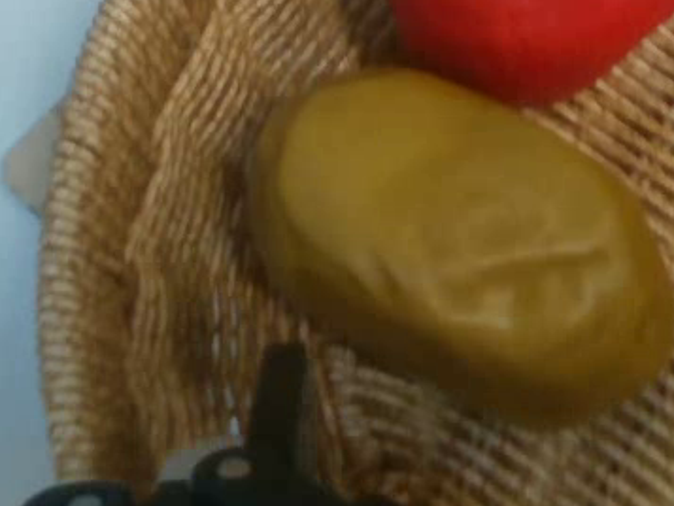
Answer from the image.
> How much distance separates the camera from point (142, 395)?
0.220 meters
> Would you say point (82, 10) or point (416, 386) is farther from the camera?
point (82, 10)
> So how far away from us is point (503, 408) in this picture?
0.226 meters
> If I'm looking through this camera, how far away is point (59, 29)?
0.303 meters
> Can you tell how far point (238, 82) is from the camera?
0.253 meters
